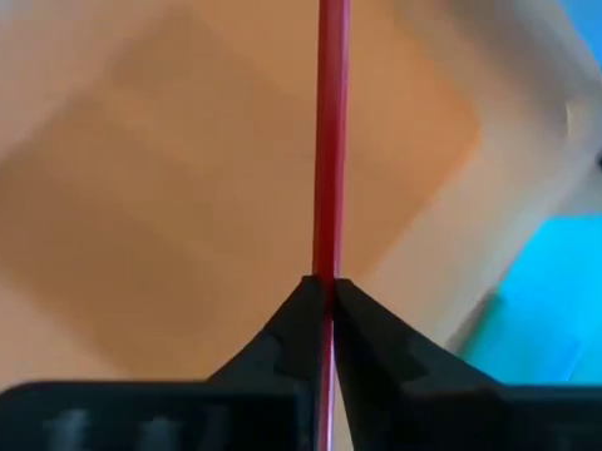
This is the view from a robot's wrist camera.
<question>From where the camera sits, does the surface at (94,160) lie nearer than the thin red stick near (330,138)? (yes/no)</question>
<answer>No</answer>
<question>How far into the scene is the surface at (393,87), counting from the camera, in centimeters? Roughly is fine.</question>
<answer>Its depth is about 22 cm.</answer>
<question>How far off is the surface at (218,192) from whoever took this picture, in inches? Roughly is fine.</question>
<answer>About 8 in from the camera.</answer>
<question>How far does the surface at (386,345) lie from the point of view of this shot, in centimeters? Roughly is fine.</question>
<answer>Around 7 cm.</answer>
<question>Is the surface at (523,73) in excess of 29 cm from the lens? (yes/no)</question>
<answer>No</answer>
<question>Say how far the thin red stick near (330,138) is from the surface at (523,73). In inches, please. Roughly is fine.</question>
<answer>roughly 7 in</answer>
